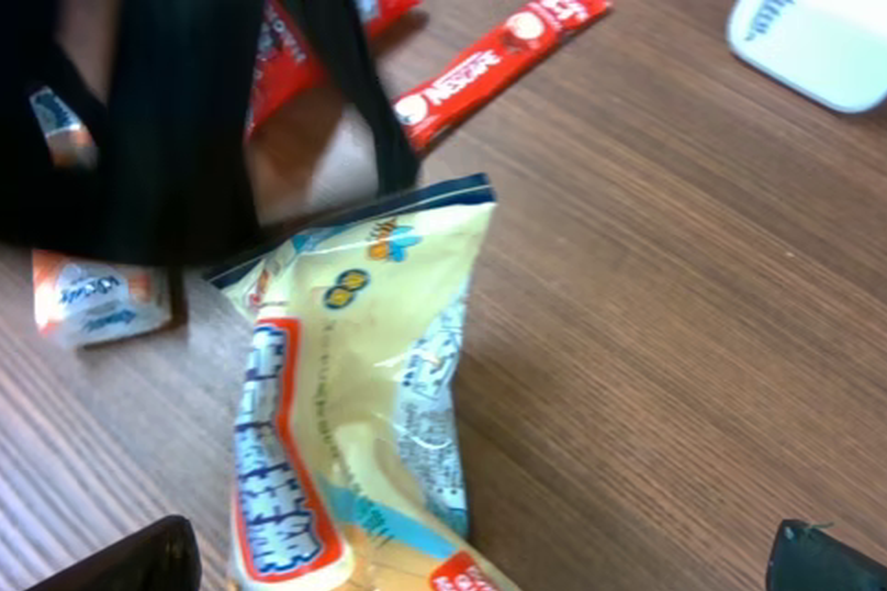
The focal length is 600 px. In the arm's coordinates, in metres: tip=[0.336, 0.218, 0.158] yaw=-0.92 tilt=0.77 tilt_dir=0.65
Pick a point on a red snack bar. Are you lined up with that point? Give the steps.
Red snack bar: pixel (522, 39)
Where the gripper would land if lowered vertically: (483, 545)
Error right in the picture ~ 0.020 m
Error up in the picture ~ 0.264 m
Picture right, in the arm's axes = (cos(yaw), sin(yaw)) = (cos(-0.92), sin(-0.92)) = (0.606, -0.796)
Picture up, in the arm's axes = (-sin(yaw), cos(yaw)) = (0.796, 0.606)
Move = error right * picture right + error up * picture up = 0.020 * (0.606, -0.796) + 0.264 * (0.796, 0.606) = (0.222, 0.144) m
Goal = tip + move = (0.336, 0.218) + (0.222, 0.144) = (0.558, 0.362) m
Length of the move = sqrt(0.222**2 + 0.144**2) = 0.265 m
Lined up (within 0.02 m)? 0.265 >= 0.02, so no
